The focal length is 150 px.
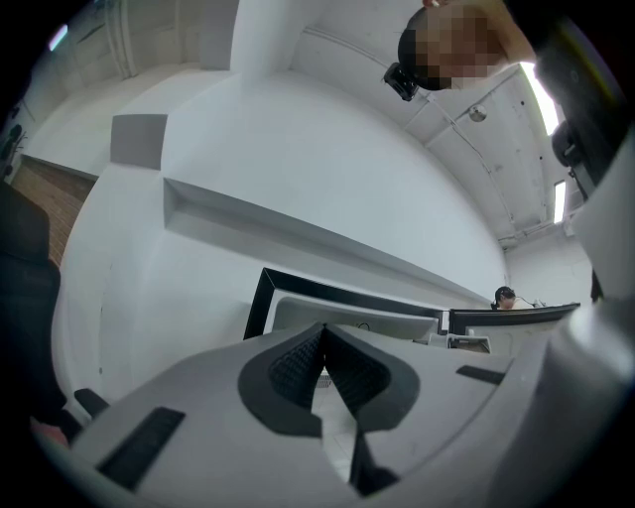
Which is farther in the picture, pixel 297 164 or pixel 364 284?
pixel 364 284

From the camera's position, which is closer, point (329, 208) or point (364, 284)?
point (329, 208)

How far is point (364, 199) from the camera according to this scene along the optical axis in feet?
2.28

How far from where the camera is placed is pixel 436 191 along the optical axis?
1.11 m

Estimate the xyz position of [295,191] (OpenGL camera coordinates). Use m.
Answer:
(-0.095, 0.241, -0.559)

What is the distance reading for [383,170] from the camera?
2.760 feet

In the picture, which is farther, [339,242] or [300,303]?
[339,242]

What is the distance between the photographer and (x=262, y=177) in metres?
0.52

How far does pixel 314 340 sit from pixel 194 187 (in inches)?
24.89

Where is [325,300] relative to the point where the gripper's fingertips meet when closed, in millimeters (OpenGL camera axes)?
(1, -14, -99)

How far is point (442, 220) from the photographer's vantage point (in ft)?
3.30

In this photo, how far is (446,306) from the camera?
1.00 meters

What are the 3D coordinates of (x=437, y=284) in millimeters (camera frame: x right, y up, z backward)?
(876, -232, -939)

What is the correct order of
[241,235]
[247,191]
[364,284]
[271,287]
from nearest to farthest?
[271,287], [247,191], [241,235], [364,284]

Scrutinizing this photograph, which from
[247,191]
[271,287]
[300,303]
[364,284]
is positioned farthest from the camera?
[364,284]

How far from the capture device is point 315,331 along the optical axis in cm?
9.5

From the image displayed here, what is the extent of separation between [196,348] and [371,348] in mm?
649

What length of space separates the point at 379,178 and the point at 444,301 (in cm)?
108.7

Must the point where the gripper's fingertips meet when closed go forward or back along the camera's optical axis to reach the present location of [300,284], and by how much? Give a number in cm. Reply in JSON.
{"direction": "forward", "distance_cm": 8.9}

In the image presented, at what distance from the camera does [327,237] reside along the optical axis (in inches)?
24.60

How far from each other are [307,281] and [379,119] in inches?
66.96

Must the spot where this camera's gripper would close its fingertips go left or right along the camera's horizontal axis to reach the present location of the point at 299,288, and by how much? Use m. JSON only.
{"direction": "left", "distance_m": 0.035}

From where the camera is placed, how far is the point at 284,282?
0.625ft

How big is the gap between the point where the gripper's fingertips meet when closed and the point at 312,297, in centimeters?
9.3

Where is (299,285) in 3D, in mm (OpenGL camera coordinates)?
(-27, -43, -198)

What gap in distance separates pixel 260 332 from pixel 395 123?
6.722ft

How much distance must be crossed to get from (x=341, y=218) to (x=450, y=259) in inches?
38.56
